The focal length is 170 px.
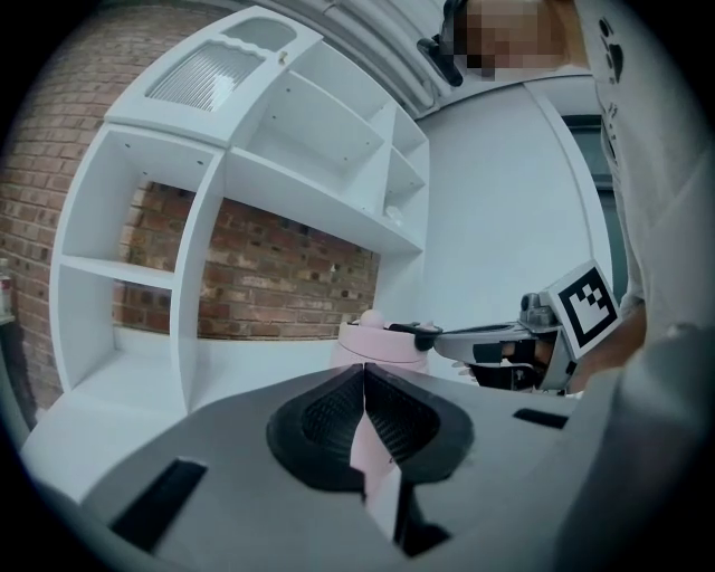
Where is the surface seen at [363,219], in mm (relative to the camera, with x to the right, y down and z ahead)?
(10, -174, 464)

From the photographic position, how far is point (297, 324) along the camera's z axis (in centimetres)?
63.7

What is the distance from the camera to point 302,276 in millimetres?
641

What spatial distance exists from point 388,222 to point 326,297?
0.411 meters

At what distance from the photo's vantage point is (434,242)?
959mm

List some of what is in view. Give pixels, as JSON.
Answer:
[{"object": "cup", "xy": [385, 341]}]

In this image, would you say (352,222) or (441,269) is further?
(441,269)

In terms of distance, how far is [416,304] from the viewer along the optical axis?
2.108ft

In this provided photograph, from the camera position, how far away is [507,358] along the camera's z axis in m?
0.123

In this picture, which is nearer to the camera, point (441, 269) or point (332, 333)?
point (332, 333)

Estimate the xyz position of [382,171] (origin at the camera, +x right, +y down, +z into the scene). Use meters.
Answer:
(0.072, -0.348, 0.481)

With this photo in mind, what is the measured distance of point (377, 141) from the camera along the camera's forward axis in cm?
48.5

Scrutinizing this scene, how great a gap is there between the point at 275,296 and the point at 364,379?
56.8 centimetres

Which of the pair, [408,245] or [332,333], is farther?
[332,333]

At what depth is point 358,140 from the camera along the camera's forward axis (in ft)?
1.610

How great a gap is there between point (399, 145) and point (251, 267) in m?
0.932

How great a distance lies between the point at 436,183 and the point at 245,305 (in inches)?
49.84

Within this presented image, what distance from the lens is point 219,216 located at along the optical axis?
0.427m
